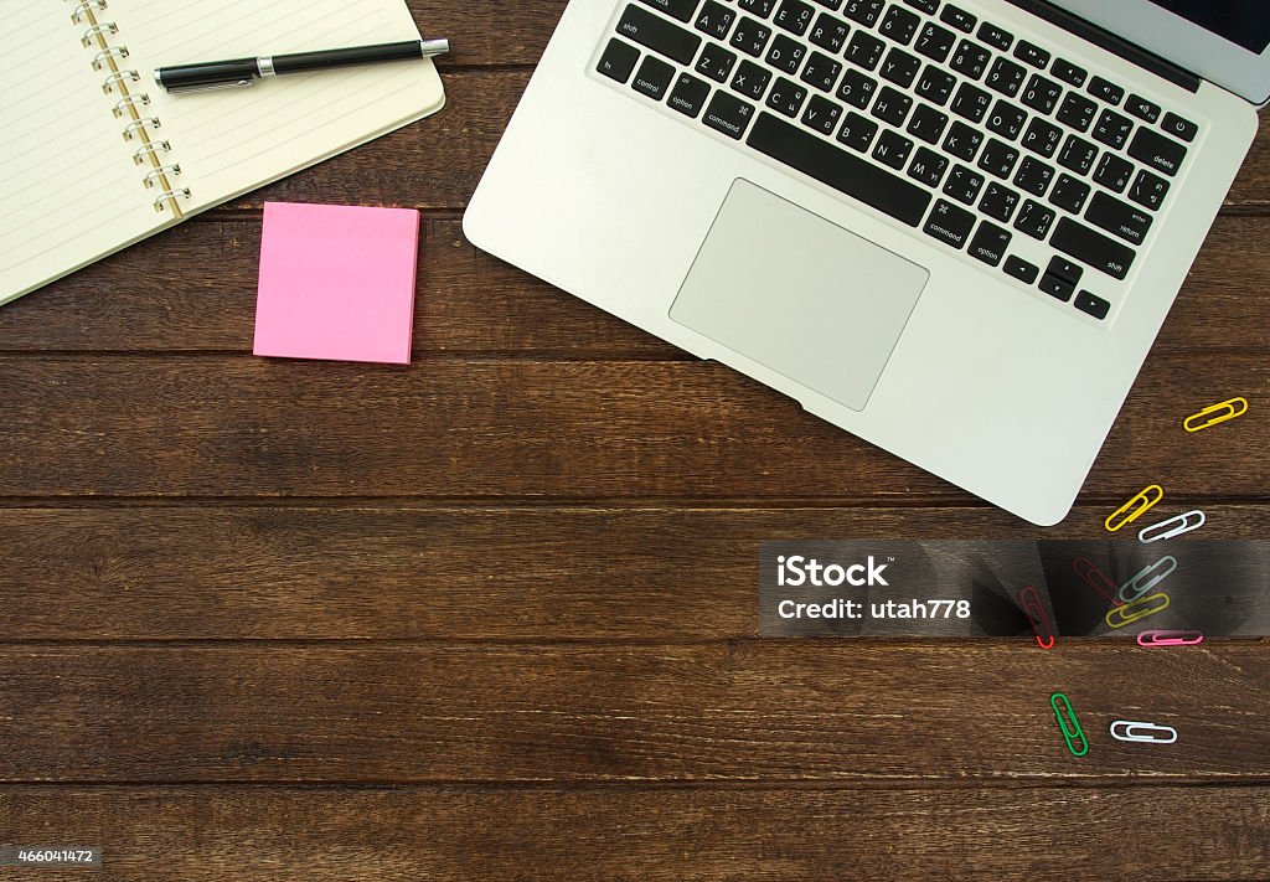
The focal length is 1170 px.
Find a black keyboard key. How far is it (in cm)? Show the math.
Location: (840, 169)
Edge pixels: (754, 127), (924, 211)
Span in the image = sqrt((924 - 754)**2 + (211 - 127)**2) = 190 px
Real span ~ 8.9 cm
Depth = focal length * real span / span in the image = 1170 * 8.9 / 190 = 54.8 cm
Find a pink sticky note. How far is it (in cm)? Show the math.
Location: (336, 282)
Edge pixels: (256, 320), (418, 246)
Span in the image = sqrt((418 - 256)**2 + (320 - 246)**2) = 178 px
Real span ~ 8.9 cm
Depth = focal length * real span / span in the image = 1170 * 8.9 / 178 = 58.5 cm
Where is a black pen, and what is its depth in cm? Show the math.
Location: (289, 65)
Edge pixels: (155, 81), (447, 45)
Span in the image = sqrt((447 - 155)**2 + (81 - 45)**2) = 294 px
Real span ~ 14.4 cm
Depth = focal length * real span / span in the image = 1170 * 14.4 / 294 = 57.3 cm
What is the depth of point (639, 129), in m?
0.553
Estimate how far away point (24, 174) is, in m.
0.574
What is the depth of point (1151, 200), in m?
0.548
